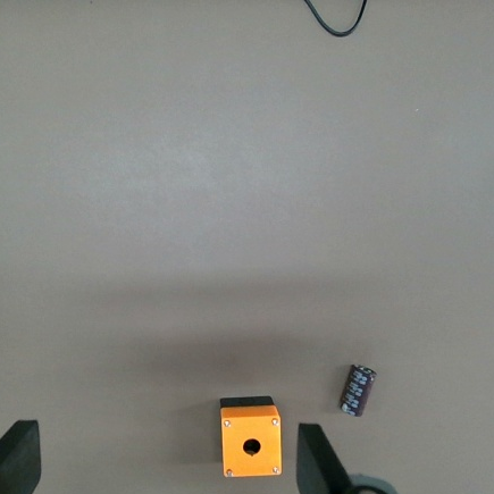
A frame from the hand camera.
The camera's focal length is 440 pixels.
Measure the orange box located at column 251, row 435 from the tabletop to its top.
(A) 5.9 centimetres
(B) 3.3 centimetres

A

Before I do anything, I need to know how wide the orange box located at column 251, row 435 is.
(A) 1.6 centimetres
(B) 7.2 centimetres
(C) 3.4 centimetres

B

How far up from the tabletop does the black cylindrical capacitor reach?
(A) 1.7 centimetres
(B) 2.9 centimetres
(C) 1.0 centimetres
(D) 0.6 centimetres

B

